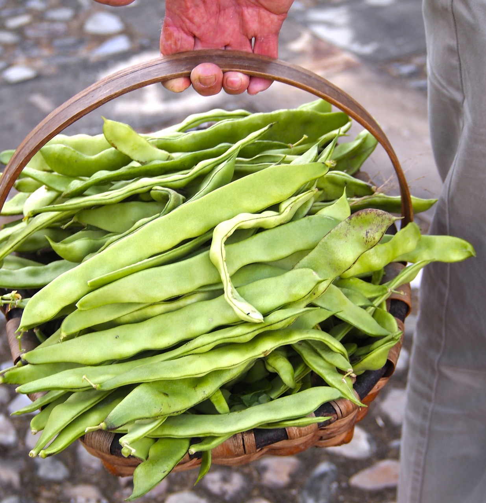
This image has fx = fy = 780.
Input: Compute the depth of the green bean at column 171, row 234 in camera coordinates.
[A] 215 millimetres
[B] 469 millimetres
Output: B
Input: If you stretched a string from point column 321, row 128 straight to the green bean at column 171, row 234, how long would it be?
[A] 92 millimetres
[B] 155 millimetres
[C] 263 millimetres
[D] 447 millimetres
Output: B
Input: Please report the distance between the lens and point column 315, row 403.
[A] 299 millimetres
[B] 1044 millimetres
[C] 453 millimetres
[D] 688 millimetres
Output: C
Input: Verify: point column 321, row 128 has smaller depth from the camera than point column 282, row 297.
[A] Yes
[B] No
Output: B
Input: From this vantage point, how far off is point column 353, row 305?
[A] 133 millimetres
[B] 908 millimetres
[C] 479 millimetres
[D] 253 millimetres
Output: C
